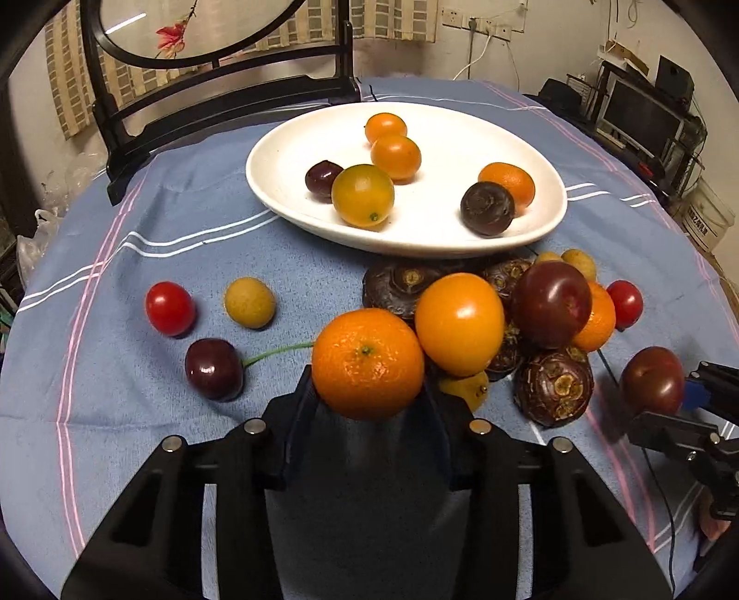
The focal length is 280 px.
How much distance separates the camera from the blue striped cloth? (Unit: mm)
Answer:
161 mm
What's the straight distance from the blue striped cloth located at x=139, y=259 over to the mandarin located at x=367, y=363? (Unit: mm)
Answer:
191 mm
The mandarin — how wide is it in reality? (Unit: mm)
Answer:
41 mm
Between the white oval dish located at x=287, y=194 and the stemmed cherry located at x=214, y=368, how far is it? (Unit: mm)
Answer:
136 mm
